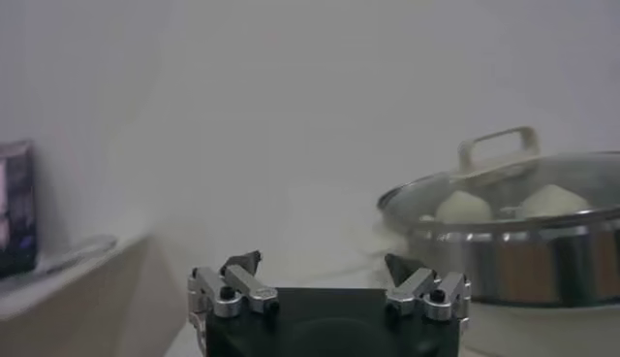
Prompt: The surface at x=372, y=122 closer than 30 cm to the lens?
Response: no

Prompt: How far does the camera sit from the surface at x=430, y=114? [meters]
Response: 0.574 m

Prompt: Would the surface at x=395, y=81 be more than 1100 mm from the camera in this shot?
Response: no

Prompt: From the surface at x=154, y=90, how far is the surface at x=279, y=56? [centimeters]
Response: 23.1 cm

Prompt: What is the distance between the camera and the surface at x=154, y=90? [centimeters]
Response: 56.6 cm

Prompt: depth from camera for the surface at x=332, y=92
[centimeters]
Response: 56.9 cm

